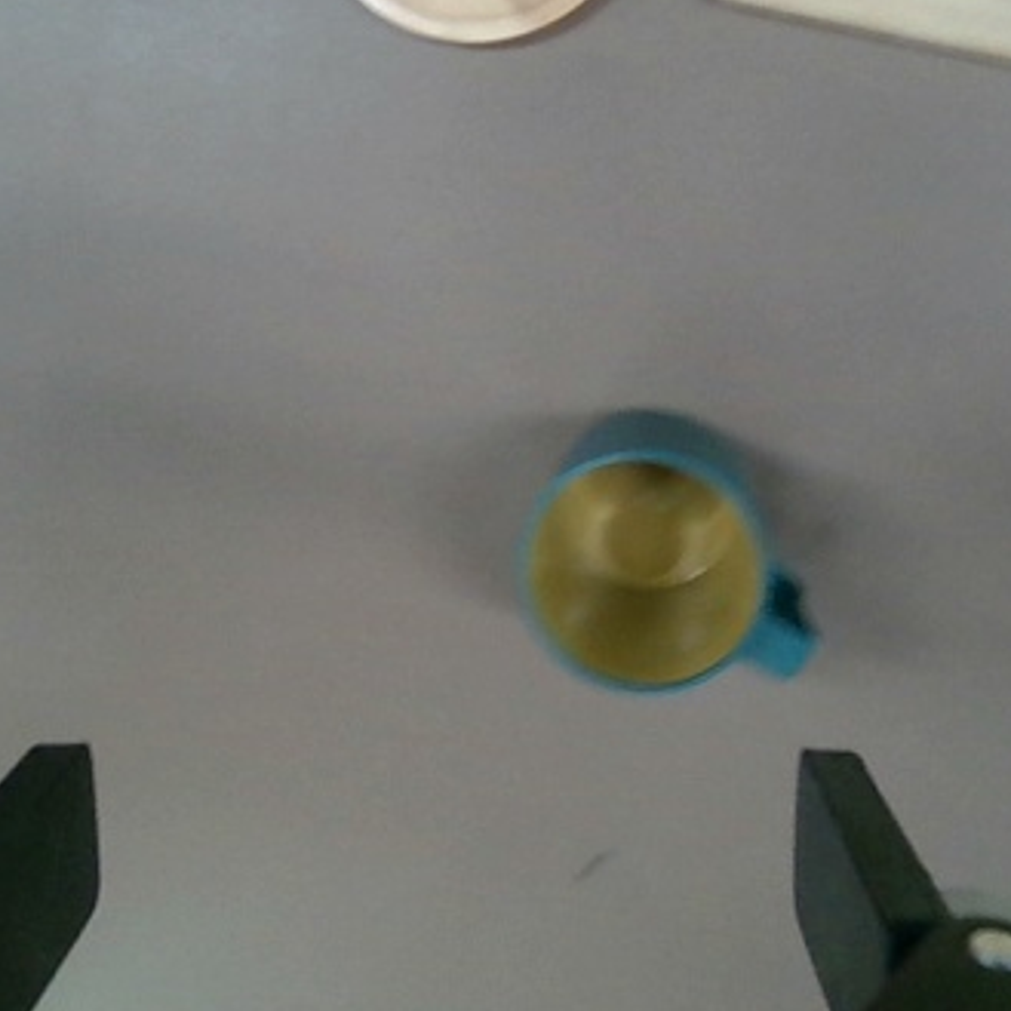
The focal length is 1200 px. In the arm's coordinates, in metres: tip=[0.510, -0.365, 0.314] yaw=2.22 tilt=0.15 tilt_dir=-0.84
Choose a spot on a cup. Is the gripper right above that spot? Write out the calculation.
Cup: at (656, 585)
Where the gripper would land: (611, 450)
Error right in the picture ≈ 0.015 m
Error up in the picture ≈ -0.059 m
Picture right, in the arm's axes = (cos(yaw), sin(yaw)) = (cos(2.22), sin(2.22)) = (-0.605, 0.797)
Picture up, in the arm's axes = (-sin(yaw), cos(yaw)) = (-0.797, -0.605)
Move = error right × picture right + error up × picture up = 0.015 × (-0.605, 0.797) + (-0.059) × (-0.797, -0.605) = (0.038, 0.048) m
Goal = tip + move = (0.510, -0.365) + (0.038, 0.048) = (0.548, -0.317) m
Distance to move = √(0.038² + 0.048²) = 0.061 m
Lined up (within 0.02 m)? 0.061 ≥ 0.02, so no
